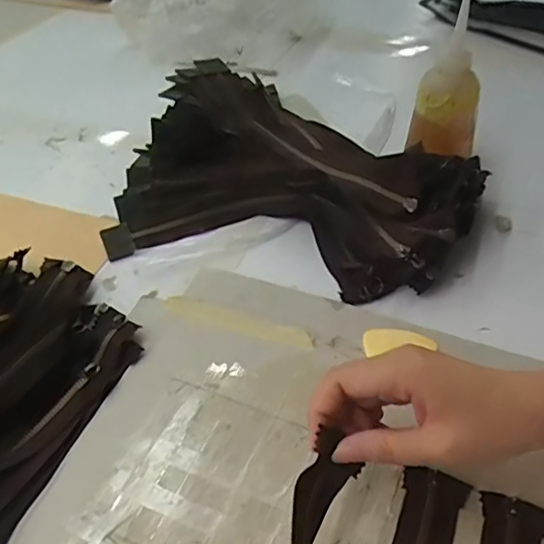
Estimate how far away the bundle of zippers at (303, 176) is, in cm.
55.1
